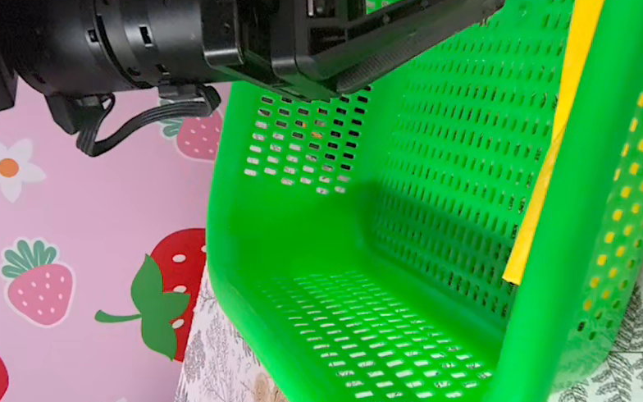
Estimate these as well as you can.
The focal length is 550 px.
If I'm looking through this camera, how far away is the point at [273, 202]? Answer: Roughly 35.9 cm.
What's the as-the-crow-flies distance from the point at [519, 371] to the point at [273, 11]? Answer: roughly 13.2 cm
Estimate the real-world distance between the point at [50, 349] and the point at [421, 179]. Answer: ~51.8 cm
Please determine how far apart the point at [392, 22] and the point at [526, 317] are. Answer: They're about 10.7 cm apart.
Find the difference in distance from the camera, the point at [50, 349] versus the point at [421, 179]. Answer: Depth difference is 32.6 cm.
